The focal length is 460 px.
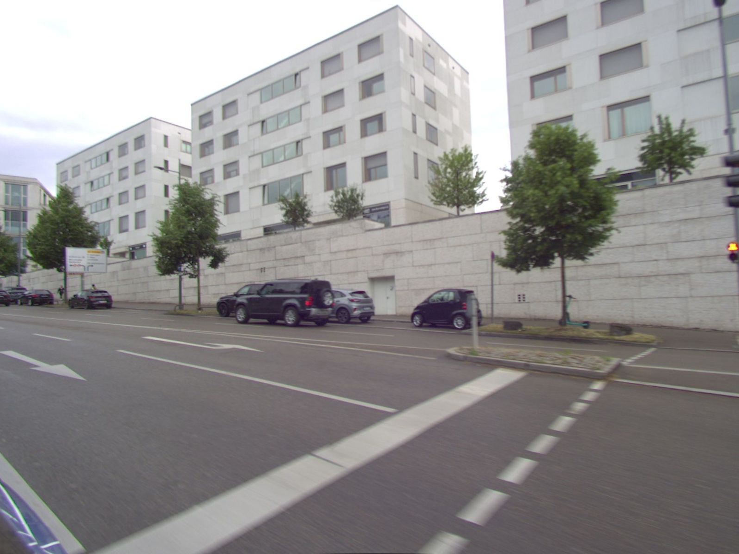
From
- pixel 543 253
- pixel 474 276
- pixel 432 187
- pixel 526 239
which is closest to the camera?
pixel 543 253

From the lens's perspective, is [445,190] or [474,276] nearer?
[474,276]

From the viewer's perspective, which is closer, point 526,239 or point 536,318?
point 526,239

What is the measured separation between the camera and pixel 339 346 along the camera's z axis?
11.5 m

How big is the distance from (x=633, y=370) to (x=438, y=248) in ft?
60.1

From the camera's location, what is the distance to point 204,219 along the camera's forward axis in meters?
28.4

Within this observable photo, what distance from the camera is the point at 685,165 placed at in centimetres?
1958

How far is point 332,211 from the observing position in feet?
102

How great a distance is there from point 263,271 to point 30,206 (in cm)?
6012

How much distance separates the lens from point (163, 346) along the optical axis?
1162 cm

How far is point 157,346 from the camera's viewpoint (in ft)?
38.6

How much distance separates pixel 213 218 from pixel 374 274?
34.9 feet

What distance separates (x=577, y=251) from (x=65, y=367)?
14.6 m

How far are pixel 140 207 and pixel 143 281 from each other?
569 inches

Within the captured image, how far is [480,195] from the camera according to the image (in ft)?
102

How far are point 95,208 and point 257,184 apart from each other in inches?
1303

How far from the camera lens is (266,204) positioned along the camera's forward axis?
42.1m

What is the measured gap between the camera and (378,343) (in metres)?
12.9

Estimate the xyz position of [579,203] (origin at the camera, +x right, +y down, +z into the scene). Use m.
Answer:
(6.97, -2.38, 15.15)

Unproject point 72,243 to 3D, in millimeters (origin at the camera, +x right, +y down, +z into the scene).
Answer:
(-25197, -2798, 39635)

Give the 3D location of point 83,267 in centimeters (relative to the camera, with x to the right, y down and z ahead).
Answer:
(-2387, -82, 3899)

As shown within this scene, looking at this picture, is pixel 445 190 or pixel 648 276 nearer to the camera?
pixel 648 276

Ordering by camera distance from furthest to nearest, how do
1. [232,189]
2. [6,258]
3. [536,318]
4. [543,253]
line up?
1. [6,258]
2. [232,189]
3. [536,318]
4. [543,253]
